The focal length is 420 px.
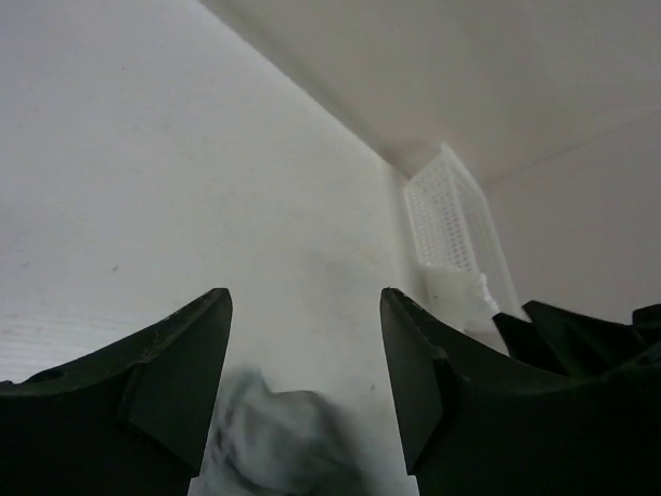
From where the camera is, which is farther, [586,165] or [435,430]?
[586,165]

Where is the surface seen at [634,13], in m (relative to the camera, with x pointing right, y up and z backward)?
(0.424, 0.327, -0.601)

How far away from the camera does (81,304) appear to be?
0.873 feet

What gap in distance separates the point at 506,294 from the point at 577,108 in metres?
0.366

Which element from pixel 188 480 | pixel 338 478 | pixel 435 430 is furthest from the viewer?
pixel 338 478

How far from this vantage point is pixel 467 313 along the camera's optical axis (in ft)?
2.247

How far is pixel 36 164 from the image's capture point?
0.273 metres

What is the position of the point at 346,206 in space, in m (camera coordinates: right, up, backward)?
(0.022, 0.060, -0.614)

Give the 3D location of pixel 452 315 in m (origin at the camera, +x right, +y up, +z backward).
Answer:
(0.204, -0.114, -0.715)

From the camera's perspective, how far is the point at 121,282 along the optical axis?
0.965 ft

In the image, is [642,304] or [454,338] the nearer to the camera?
[454,338]

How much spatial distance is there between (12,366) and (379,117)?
2.121 feet

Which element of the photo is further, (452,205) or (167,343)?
(452,205)

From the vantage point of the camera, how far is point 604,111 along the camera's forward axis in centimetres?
78.2

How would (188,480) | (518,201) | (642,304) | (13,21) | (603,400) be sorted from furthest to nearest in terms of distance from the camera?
(518,201), (642,304), (13,21), (188,480), (603,400)

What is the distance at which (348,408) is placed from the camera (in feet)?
1.498

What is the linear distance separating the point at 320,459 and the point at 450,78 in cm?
58.2

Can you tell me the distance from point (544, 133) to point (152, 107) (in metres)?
0.736

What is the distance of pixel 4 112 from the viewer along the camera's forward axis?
10.55 inches

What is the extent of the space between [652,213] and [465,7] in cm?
51.2

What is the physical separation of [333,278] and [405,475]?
9.91 inches

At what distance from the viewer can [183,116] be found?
40.3 centimetres

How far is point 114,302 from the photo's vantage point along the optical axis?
0.285m
